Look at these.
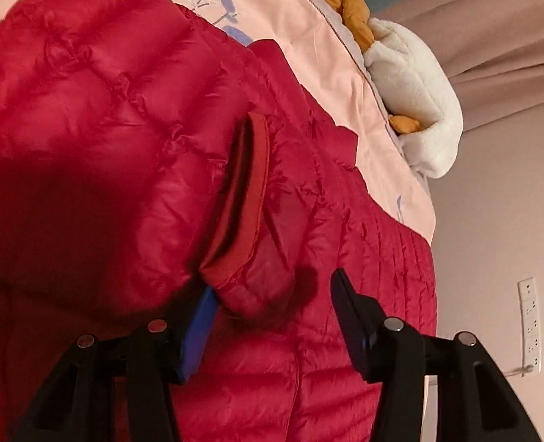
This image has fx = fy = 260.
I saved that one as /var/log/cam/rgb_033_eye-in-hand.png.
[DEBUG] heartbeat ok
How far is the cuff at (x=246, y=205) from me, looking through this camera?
It's 11.6 centimeters away.

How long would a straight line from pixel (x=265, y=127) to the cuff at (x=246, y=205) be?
Approximately 4.9 centimeters.

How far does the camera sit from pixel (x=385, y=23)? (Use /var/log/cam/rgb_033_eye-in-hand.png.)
It's about 46.2 centimeters away.

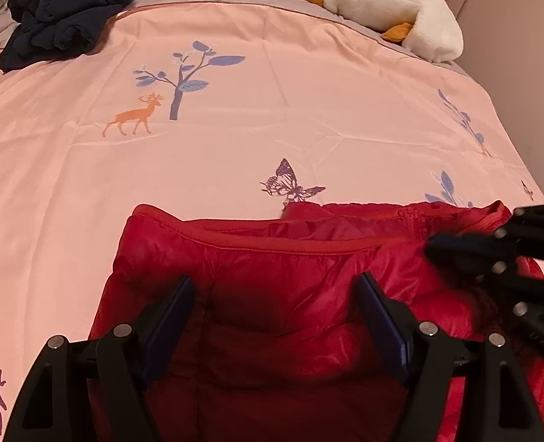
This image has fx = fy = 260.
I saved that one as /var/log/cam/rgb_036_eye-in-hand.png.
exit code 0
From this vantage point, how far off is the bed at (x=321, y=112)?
It's 30.9 centimeters away.

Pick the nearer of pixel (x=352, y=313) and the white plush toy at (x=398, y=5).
Pretty sure it's pixel (x=352, y=313).

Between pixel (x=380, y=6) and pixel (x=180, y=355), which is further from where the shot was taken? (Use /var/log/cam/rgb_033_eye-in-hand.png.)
Pixel (x=380, y=6) lies farther out.

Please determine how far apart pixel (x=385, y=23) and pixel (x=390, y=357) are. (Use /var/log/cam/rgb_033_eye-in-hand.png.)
approx 70.4 centimeters

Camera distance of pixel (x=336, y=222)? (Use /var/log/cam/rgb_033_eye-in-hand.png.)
It's roughly 17.1 centimeters from the lens.

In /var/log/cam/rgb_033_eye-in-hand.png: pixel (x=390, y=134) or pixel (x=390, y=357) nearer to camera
Going with pixel (x=390, y=357).

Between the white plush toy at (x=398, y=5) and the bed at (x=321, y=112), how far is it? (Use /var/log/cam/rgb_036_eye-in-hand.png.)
approx 49.9 centimeters

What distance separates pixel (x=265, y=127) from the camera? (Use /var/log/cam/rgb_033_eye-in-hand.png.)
It's roughly 13.7 centimeters from the lens.

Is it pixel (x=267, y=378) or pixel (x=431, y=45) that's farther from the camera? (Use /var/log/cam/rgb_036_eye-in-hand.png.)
Pixel (x=431, y=45) is the more distant one.

